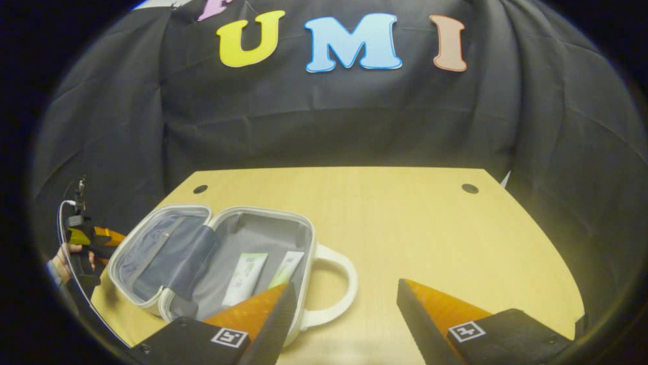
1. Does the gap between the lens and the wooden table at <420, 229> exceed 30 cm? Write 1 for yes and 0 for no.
1
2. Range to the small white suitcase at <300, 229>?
That's 35.5 cm.
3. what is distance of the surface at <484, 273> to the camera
I'd say 25.7 cm.
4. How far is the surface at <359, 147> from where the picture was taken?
Maybe 78.1 cm.
